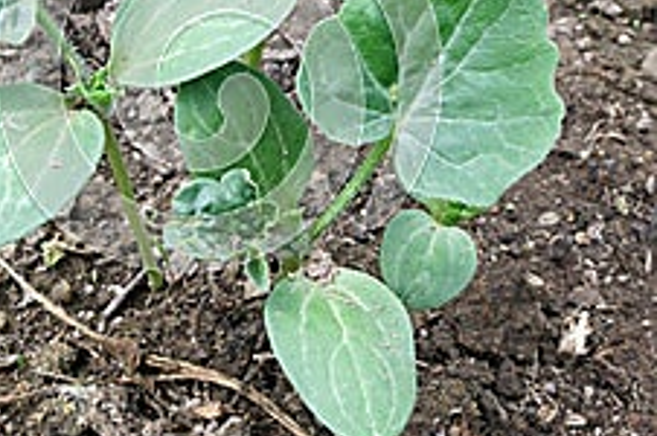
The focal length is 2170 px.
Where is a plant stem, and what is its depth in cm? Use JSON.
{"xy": [109, 152], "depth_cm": 61.1}
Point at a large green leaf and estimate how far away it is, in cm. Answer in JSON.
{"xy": [440, 71], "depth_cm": 57.5}
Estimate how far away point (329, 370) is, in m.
0.555
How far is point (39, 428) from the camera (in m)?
0.638
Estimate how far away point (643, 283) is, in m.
0.685
